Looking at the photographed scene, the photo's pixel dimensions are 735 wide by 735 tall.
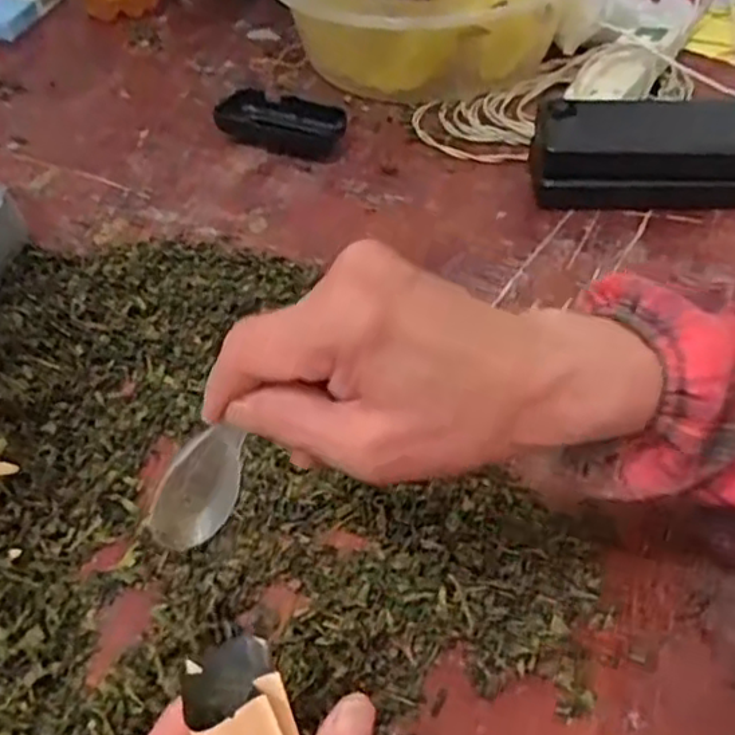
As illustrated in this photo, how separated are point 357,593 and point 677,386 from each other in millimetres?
181

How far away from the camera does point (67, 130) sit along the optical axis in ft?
2.239

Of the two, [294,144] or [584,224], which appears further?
[294,144]

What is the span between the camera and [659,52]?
0.674 meters

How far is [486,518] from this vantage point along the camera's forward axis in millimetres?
403

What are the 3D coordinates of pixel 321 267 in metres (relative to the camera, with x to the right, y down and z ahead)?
(-0.032, -0.070, 0.549)

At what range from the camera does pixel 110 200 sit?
0.612 m

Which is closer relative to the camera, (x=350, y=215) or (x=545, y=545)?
(x=545, y=545)

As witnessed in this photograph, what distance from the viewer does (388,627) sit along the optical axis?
36.8 centimetres

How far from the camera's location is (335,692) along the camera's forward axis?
34.4cm

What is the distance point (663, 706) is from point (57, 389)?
0.354 meters

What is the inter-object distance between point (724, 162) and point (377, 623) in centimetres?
40.6

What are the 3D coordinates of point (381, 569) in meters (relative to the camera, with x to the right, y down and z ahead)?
(0.007, 0.099, 0.384)

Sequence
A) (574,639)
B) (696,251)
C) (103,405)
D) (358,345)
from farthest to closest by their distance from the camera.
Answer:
(696,251), (103,405), (574,639), (358,345)

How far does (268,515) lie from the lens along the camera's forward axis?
412mm

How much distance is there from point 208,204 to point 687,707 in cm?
46.5

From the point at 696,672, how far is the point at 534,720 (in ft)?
0.257

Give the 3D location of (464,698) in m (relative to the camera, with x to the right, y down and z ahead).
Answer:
(0.043, 0.147, 0.349)

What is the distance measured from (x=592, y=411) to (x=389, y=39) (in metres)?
0.467

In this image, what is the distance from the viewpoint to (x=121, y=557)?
399mm

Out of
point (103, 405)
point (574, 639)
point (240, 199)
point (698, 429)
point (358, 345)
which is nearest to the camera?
point (358, 345)

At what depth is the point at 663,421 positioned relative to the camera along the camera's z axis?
29.2 centimetres

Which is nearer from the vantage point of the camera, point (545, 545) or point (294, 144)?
point (545, 545)
